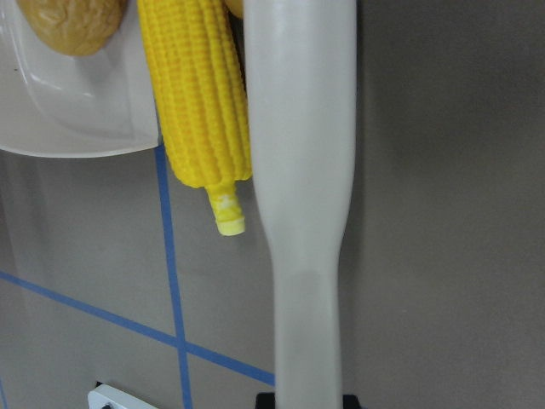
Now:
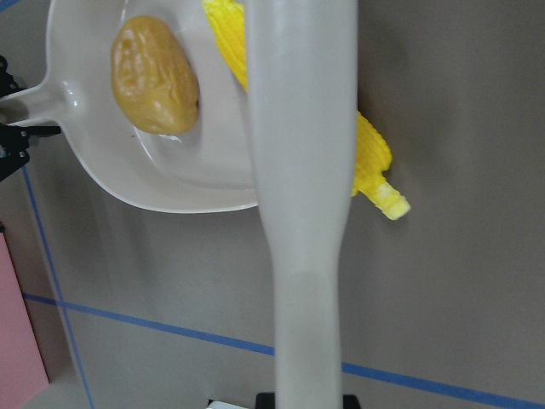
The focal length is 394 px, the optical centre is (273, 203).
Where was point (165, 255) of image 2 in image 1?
[59, 214]
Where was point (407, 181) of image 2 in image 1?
hidden
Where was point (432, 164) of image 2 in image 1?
hidden
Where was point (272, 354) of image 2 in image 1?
[158, 338]
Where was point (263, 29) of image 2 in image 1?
moved
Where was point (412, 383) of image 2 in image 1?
hidden
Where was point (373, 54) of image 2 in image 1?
out of view
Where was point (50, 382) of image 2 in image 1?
out of view
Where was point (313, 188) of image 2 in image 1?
moved
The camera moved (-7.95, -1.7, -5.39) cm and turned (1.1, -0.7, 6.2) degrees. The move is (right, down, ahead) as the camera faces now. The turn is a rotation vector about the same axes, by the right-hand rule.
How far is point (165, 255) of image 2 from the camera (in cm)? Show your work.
Same point in image 1: (59, 214)
Lens distortion: small
Without the rotation = (59, 214) rotated by (-1.1, 0.7, -6.2) degrees = (68, 244)
Disparity in x = 68 - 165 = -97 px
Pixels from centre = 68 - 273 = -205 px
Depth = (focal length × move right - pixels from centre × move ahead) / disparity = (394 × (-7.95) - (-205) × (-5.39)) / (-97) = (-3132.3 - 1104.95) / (-97) = -4237.25 / (-97) = 43.7 cm
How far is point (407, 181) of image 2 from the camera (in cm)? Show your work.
Same point in image 1: hidden, so can't triangulate
Estimated depth ≈ 27.6 cm
